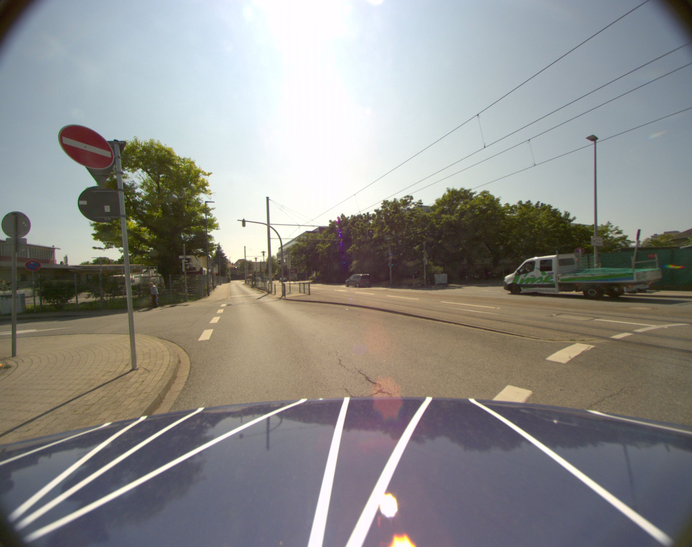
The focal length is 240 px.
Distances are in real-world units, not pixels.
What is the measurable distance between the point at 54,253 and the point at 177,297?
50532mm

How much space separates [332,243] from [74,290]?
33.4 meters

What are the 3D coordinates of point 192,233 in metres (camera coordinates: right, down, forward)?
(-16.07, -4.43, 25.23)

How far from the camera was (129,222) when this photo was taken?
22.9 meters

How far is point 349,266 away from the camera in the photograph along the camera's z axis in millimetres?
45731

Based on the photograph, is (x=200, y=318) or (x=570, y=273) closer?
(x=200, y=318)

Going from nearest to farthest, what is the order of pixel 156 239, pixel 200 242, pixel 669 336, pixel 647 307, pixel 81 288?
1. pixel 669 336
2. pixel 647 307
3. pixel 81 288
4. pixel 156 239
5. pixel 200 242

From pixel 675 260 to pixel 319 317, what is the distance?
18524 millimetres

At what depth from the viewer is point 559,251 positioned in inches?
1451

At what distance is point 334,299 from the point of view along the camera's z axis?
16.0 meters

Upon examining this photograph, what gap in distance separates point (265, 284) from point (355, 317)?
21787 millimetres

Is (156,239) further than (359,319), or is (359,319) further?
(156,239)

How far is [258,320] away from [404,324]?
5.89 meters

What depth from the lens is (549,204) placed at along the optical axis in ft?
117

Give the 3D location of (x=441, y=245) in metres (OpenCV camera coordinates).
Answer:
(12.33, -4.06, 31.82)

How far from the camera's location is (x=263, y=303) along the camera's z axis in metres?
16.7

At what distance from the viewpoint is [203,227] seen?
26992 millimetres

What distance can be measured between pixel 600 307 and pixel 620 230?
6013cm

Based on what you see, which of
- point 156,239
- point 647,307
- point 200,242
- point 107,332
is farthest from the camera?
point 200,242

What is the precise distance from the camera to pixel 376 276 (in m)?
33.0

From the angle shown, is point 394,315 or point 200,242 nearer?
point 394,315

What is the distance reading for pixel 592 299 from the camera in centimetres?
1240

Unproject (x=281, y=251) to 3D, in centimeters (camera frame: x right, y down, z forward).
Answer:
(-558, -204, 2057)
